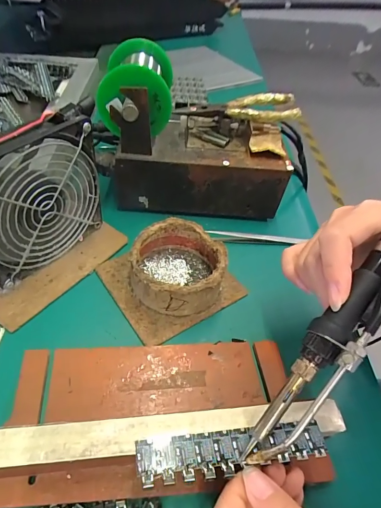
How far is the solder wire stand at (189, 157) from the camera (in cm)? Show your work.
Opposite edges: (110, 116), (299, 116)
Physical size ≈ 20.3 cm
Apparent size = 299 - 110 = 189 px
Focal length ≈ 330 px
Distance from the camera = focal length * physical size / apparent size = 330 * 20.3 / 189 = 35.4 cm
